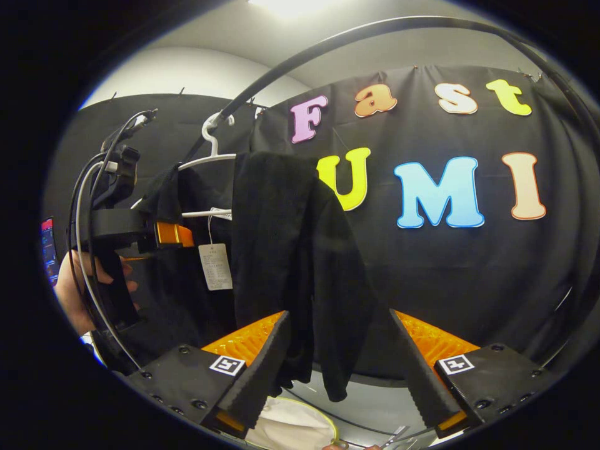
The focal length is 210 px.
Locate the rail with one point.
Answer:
(324, 47)

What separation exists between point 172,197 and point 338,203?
28.3cm

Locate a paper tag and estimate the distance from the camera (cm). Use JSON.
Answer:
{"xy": [214, 267], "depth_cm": 34.0}

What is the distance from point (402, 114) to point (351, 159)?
0.354 metres

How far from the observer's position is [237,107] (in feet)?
0.798

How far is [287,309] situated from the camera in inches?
11.36

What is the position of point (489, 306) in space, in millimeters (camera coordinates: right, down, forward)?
(709, 367, 444)

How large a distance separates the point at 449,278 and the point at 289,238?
66.2cm

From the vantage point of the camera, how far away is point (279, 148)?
120.5 cm

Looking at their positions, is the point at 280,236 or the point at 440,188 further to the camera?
the point at 440,188

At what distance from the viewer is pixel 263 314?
28.1 cm

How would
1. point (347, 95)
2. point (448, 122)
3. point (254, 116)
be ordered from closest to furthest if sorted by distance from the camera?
1. point (448, 122)
2. point (347, 95)
3. point (254, 116)

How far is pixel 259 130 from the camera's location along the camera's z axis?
132.7 centimetres

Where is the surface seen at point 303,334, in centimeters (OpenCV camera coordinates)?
(-0.3, 22.0, 31.1)

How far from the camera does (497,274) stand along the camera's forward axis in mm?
434

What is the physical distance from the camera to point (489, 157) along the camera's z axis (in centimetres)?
44.4

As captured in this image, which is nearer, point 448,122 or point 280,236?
point 280,236

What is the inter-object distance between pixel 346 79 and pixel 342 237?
46.45 inches

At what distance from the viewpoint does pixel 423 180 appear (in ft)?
2.100
